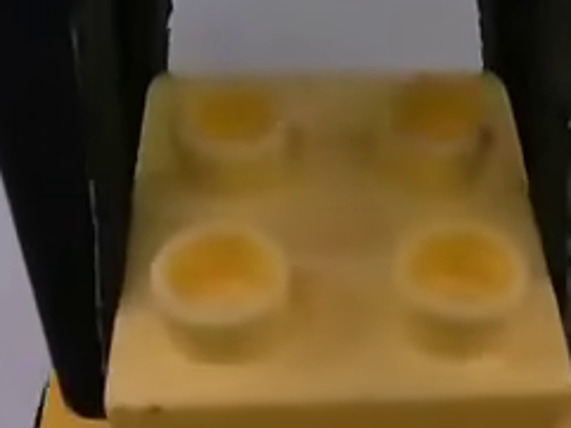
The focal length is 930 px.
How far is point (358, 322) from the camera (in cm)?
6.7
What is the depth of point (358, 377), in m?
0.064
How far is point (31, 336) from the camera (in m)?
0.128
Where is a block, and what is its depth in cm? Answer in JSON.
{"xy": [339, 353], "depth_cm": 6.5}
